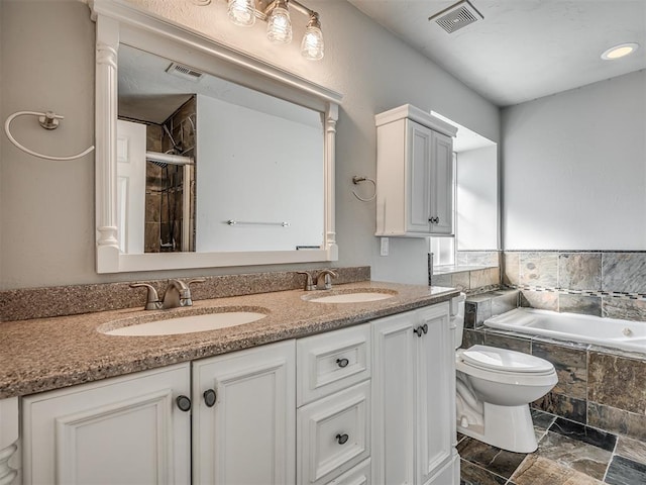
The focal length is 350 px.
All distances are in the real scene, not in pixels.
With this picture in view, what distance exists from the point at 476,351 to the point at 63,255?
2.40m

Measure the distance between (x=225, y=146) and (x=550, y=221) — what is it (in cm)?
311

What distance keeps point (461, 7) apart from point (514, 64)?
96 centimetres

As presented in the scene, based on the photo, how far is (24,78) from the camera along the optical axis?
3.39 ft

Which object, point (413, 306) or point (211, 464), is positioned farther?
point (413, 306)

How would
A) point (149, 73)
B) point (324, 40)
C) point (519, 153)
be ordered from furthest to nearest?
point (519, 153), point (324, 40), point (149, 73)

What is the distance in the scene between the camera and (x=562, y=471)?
5.78 ft

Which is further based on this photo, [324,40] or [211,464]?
[324,40]

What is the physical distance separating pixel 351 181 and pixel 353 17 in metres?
0.97

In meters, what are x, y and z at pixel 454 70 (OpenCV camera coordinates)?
(1.05, -1.37, 2.76)

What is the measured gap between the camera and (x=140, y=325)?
42.3 inches

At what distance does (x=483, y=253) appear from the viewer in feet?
11.5

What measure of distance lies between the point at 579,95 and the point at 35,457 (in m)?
4.07

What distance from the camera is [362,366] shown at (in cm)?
117

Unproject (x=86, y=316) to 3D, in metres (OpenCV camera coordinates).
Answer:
(-0.71, 0.22, 1.05)

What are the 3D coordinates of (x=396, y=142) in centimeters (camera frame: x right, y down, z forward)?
(43, -58, 203)

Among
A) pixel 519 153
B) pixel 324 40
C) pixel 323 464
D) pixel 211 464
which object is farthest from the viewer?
pixel 519 153

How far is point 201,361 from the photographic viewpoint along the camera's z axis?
2.60 feet

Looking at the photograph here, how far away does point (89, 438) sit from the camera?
0.66 meters

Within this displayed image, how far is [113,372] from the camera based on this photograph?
670 mm

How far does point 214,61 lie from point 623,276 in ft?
11.0

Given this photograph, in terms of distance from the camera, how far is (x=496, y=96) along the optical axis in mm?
3285

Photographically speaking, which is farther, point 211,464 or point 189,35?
point 189,35
